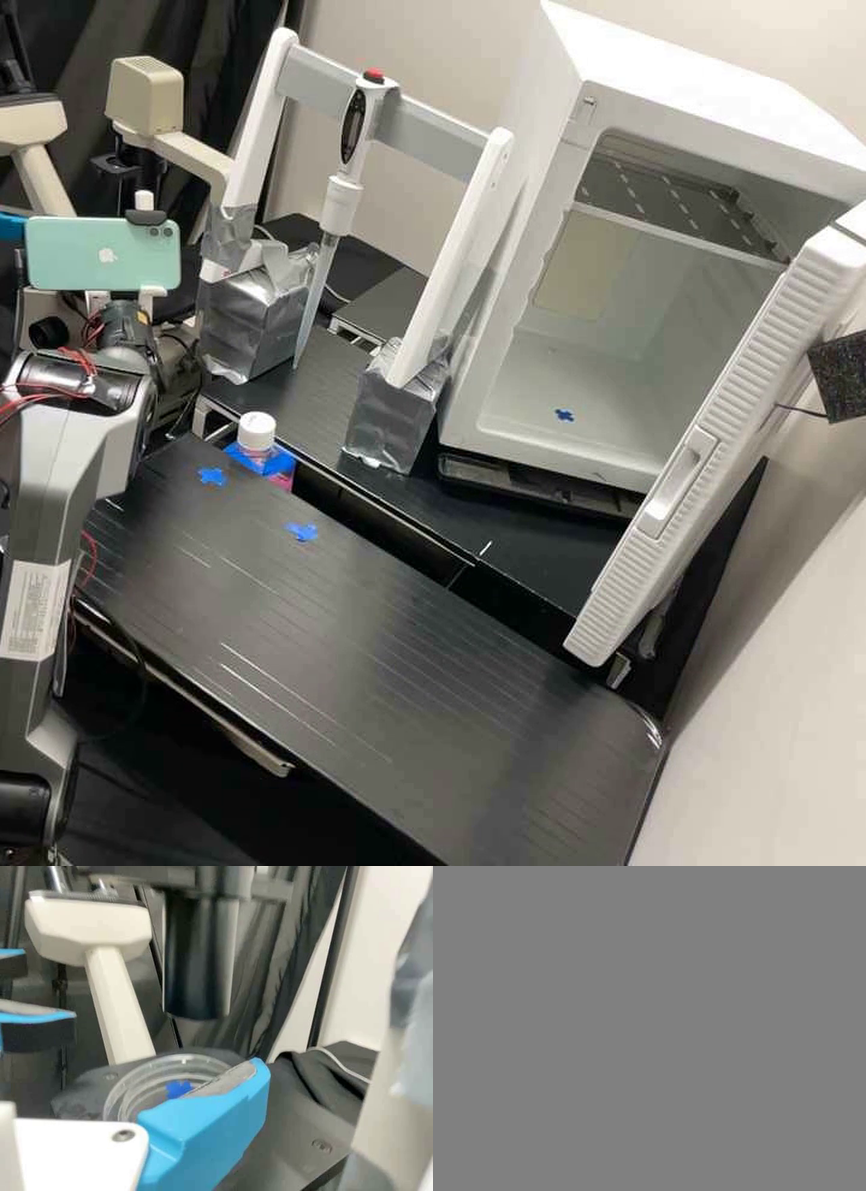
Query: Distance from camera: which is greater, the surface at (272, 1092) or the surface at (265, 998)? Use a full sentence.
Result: Comparing the surface at (265, 998) and the surface at (272, 1092), the more distant object is the surface at (265, 998).
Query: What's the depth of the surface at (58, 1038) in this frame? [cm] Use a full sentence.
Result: From the viewpoint of this photo, the surface at (58, 1038) is 22.1 centimeters away.
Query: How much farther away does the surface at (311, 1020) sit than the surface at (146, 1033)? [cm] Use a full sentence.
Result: The distance from the camera to the surface at (311, 1020) exceeds that to the surface at (146, 1033) by 74.5 centimeters.
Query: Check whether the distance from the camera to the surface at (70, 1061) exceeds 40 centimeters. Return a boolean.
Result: True
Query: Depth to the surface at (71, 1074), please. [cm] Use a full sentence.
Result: The depth at the surface at (71, 1074) is 92.3 centimeters.
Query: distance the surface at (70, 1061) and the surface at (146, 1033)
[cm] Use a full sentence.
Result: The surface at (146, 1033) lies at a distance from the surface at (70, 1061) of about 68.1 centimeters.
